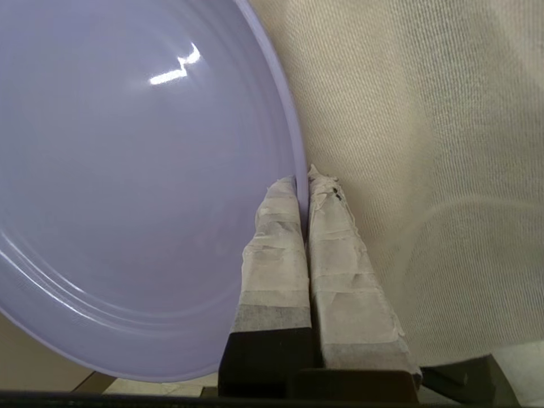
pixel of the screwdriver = not in frame
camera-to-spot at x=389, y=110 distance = 10.2 cm
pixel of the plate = x=96, y=187
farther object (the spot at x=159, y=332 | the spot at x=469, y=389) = the spot at x=469, y=389
